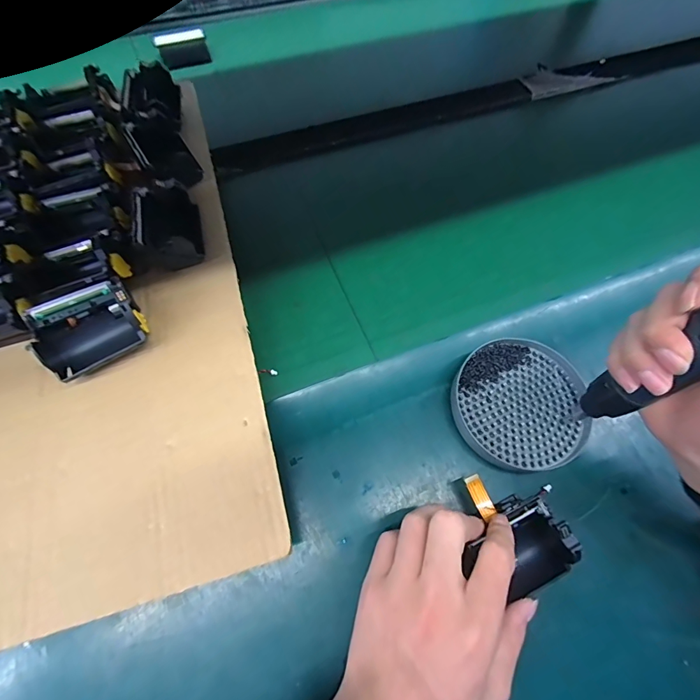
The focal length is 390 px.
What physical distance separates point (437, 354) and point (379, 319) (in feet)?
0.23

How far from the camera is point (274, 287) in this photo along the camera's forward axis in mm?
410

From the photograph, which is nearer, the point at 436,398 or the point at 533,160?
the point at 436,398

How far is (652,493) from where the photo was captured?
32.5 cm

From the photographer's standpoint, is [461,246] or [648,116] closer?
[461,246]

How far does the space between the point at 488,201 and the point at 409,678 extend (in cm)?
64.3

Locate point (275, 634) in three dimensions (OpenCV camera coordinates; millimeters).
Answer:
(-53, 201, 275)

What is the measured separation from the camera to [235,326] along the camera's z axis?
0.32 meters

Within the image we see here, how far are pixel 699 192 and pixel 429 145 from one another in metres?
0.35

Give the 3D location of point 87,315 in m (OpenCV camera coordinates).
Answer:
(-0.202, -0.027, 0.300)

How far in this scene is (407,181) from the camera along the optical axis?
2.024 ft

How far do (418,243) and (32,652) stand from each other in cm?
47.8

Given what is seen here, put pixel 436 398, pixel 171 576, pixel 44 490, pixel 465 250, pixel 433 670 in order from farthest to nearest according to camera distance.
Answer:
pixel 465 250
pixel 436 398
pixel 44 490
pixel 171 576
pixel 433 670

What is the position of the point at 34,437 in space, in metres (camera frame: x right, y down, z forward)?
(-0.225, 0.062, 0.277)

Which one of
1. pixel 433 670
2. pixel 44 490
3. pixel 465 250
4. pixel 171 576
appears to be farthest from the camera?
pixel 465 250

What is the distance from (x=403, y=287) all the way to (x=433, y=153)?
31.2 centimetres

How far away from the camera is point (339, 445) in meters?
0.33

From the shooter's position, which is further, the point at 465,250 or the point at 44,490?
the point at 465,250

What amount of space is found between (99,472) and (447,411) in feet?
0.88

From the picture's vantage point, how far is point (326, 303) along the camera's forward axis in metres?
0.40

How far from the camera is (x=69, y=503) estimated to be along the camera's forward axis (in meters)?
0.25

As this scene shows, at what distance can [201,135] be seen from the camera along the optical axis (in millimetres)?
411

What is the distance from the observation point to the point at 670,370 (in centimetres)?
22.5
